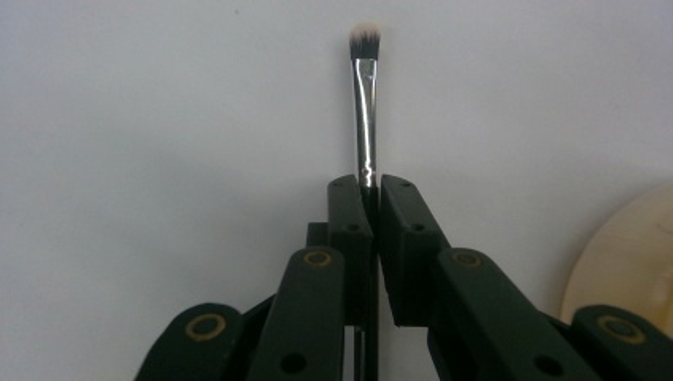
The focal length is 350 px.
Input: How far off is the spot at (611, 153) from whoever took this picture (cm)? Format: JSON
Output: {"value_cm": 11.6}
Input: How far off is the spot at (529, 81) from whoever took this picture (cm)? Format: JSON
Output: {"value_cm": 11.8}
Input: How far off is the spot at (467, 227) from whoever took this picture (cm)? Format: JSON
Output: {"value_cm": 11.3}
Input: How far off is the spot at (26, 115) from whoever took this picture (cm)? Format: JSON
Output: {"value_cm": 12.0}
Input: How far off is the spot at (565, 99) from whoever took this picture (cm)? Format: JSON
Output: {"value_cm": 11.7}
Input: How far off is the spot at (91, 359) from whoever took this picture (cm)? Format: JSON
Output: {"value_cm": 11.2}
